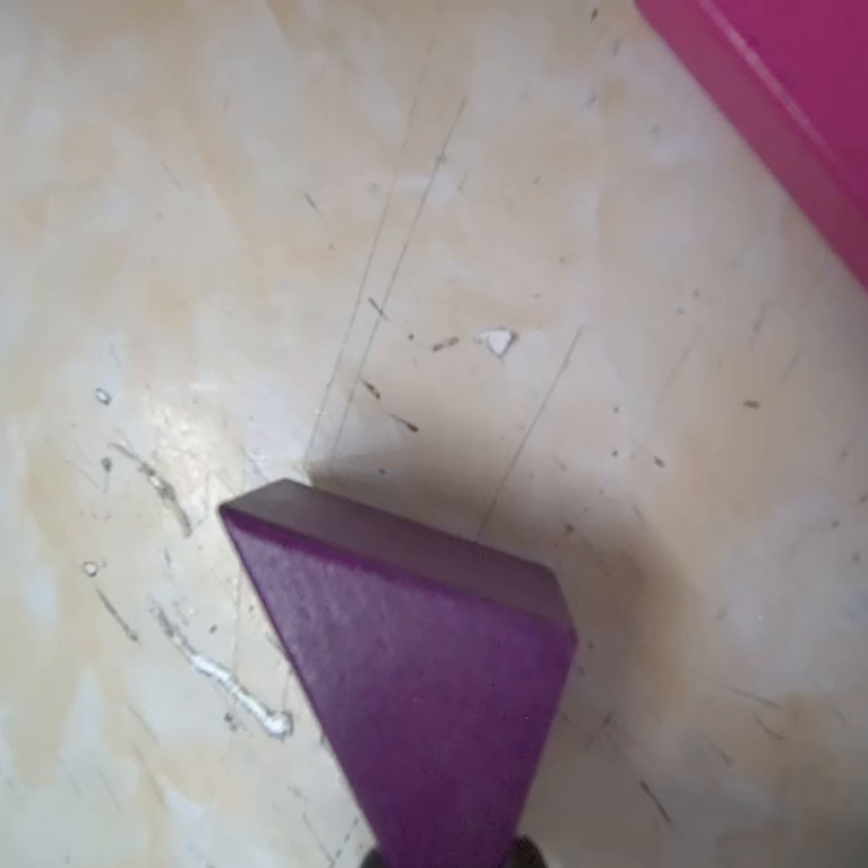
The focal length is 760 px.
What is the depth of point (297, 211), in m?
0.116
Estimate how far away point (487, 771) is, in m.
0.083
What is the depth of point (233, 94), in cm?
11.7
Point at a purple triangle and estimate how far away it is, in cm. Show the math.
Location: (423, 626)
Endpoints: (334, 750), (573, 637)
Span in pixels = sqrt((573 - 334)^2 + (750 - 637)^2) = 264 px
Actual span ≈ 2.9 cm
Depth = focal length * actual span / span in pixels = 760 * 2.9 / 264 = 8.3 cm
